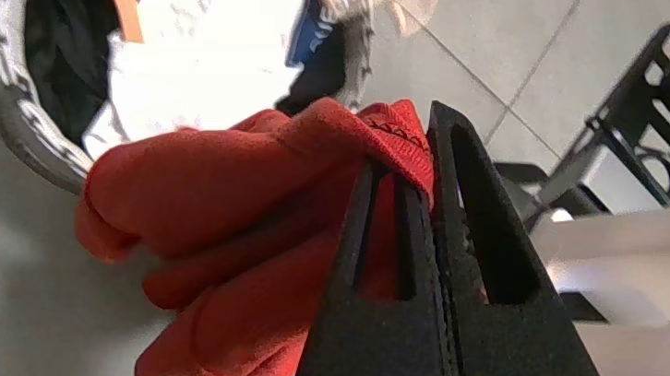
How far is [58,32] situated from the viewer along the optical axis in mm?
593

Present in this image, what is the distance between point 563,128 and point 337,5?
767 mm

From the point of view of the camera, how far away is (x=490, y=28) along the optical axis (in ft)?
3.88

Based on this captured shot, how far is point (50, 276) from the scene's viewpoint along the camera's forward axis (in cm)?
83.9

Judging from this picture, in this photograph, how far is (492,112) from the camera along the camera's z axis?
44.96 inches

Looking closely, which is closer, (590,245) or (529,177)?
(590,245)

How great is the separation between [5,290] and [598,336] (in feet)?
2.44

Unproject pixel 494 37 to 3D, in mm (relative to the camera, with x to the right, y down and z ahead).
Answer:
(322, -304, 1181)

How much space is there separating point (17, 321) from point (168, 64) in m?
0.45

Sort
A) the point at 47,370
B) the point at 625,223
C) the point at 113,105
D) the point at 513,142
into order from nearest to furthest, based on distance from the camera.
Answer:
1. the point at 625,223
2. the point at 113,105
3. the point at 47,370
4. the point at 513,142

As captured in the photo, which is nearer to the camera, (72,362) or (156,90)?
(156,90)

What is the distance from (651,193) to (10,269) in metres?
0.79

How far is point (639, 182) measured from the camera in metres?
0.58

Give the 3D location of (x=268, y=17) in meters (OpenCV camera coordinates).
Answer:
(-0.067, -0.175, 0.610)

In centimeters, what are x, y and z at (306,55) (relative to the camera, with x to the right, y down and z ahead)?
(-2.8, -13.8, 62.2)

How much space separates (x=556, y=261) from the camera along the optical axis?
0.48 metres

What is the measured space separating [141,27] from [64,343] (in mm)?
459

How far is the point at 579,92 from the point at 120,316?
973 millimetres

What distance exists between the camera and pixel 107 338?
2.787 ft

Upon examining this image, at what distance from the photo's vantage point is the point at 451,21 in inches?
45.21

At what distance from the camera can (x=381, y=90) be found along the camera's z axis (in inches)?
42.14

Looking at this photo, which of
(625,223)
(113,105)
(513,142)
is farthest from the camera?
(513,142)

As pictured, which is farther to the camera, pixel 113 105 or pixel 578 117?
pixel 578 117
